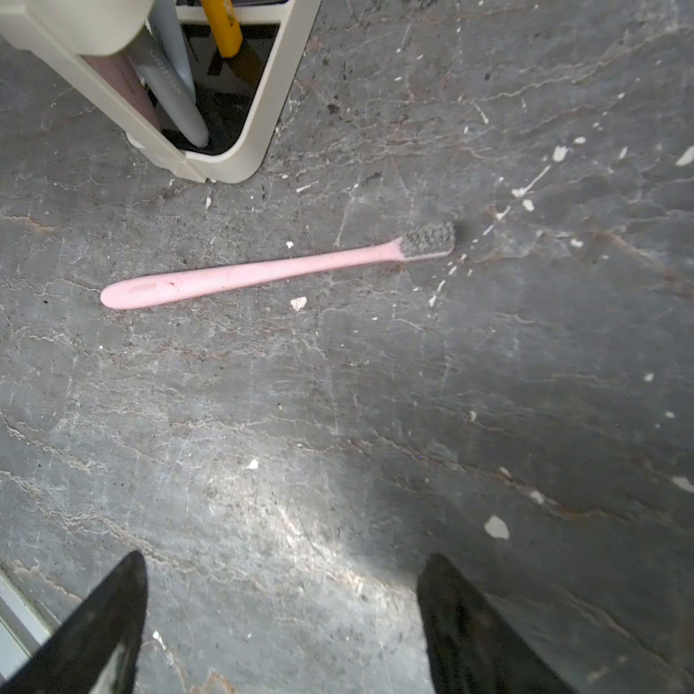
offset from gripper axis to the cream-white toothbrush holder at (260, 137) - left 1.6 centimetres, up 8.8 centimetres
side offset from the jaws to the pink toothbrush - left 1.3 centimetres
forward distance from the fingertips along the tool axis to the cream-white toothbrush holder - 14.9 centimetres
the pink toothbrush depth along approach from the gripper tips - 11.4 centimetres
